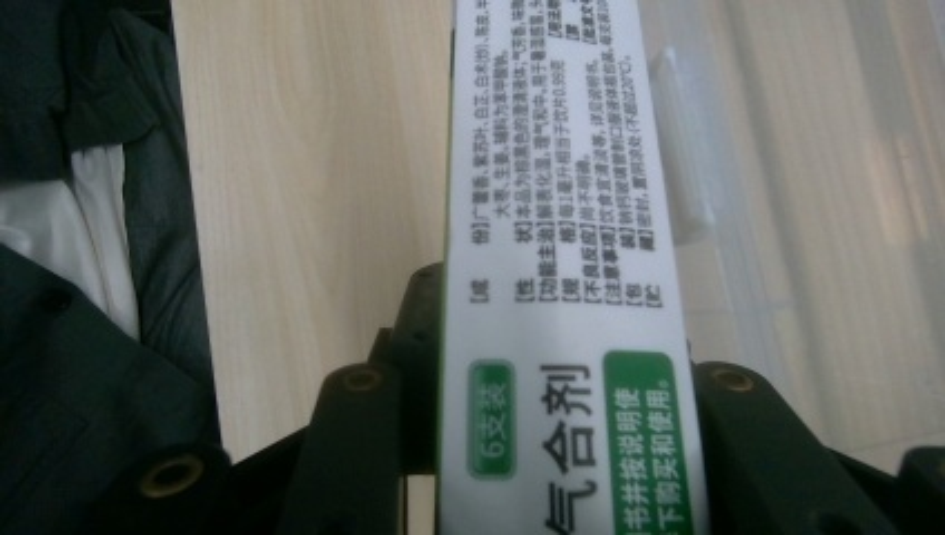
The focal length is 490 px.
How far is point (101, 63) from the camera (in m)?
0.341
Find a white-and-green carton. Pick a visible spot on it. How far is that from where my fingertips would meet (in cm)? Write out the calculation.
Where the fingertips would meet: pixel (509, 295), depth ≈ 11.2 cm
White-and-green carton: pixel (571, 451), depth ≈ 6.2 cm
Ahead = object depth - fingertip depth = 6.2 - 11.2 = -5.0 cm
Right of the fingertips ≈ 0.4 cm
Down from the fingertips ≈ 1.7 cm
Distance = sqrt(ahead^2 + right^2 + down^2) = sqrt((-5.0)^2 + 0.4^2 + 1.7^2) = 5.3 cm
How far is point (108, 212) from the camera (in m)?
0.317
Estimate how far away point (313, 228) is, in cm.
24.7
